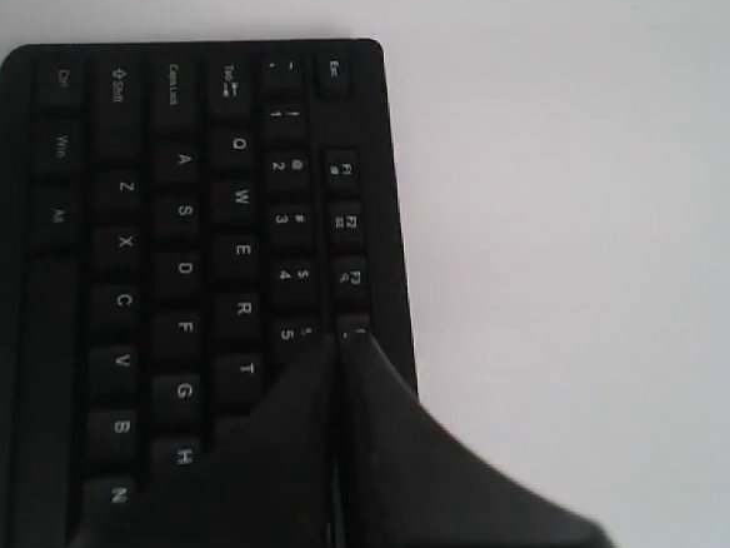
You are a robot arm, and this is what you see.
how far in front of the tool tip is the keyboard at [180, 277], along the approach
(Unit: cm) Round it. Answer: 9 centimetres.
The keyboard - right of the hand or not? Answer yes or no. Answer: No.
